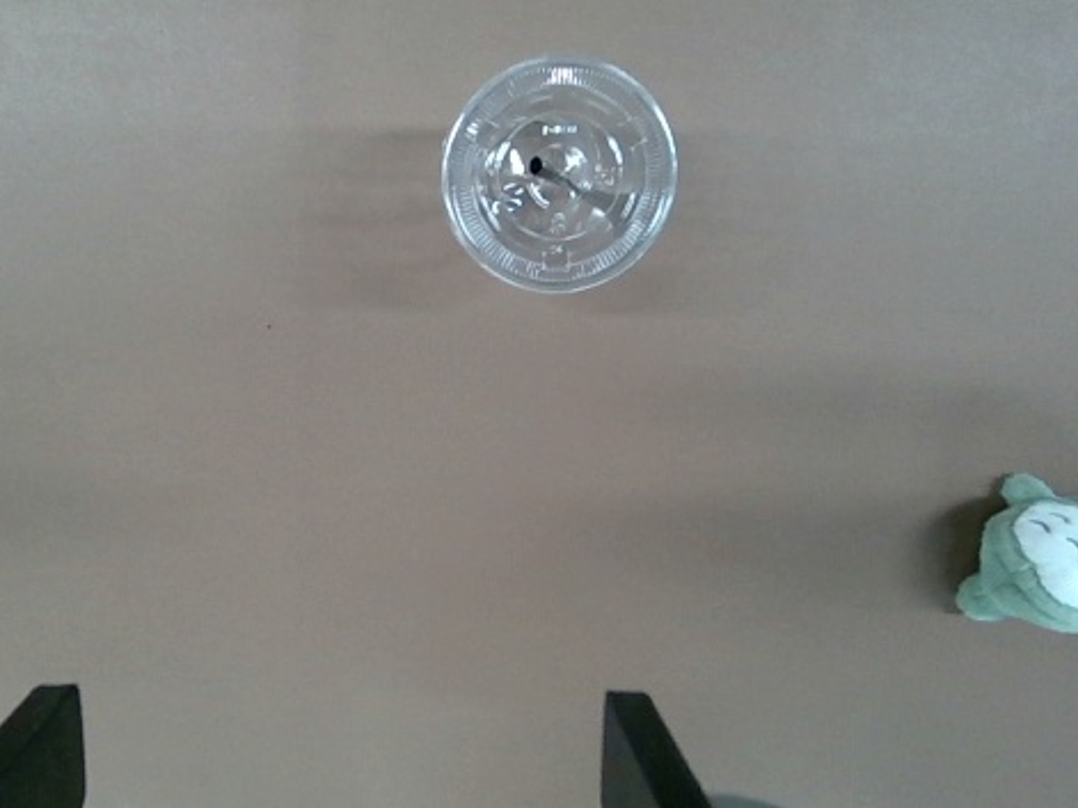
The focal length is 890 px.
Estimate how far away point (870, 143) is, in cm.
49.8
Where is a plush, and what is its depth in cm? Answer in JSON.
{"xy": [1058, 557], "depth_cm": 48.8}
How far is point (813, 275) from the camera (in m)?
0.517
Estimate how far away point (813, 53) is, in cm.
48.9
